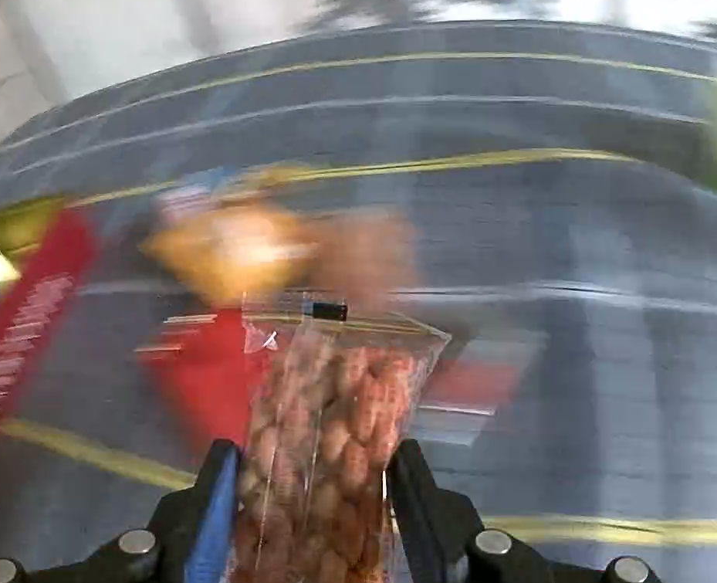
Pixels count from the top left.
Input: depth of point (240, 373)
Use centimeters.
Output: 21.6 cm
Input: From this vantage point, how far off is point (394, 463)? Use centimeters.
Output: 10.0 cm
Input: Tell me if point (587, 318) is farther away than point (530, 32). Reply YES or NO.
Output: NO
Input: I'd like to know the distance between point (394, 463) and point (587, 318). Use centimeters.
Output: 15.6 cm
Input: Tell me: point (41, 349) or point (66, 110), which is nearer the camera?
Output: Point (41, 349)
Input: How far back from the lens is point (479, 333)? Use centimeters.
Output: 22.2 cm
Input: Estimate how far point (479, 333) lies from point (530, 32) in the physical scene. Use centimeters.
Output: 44.5 cm
Input: How far is it from point (66, 110) over to point (240, 373)? Use centimeters.
Output: 74.3 cm
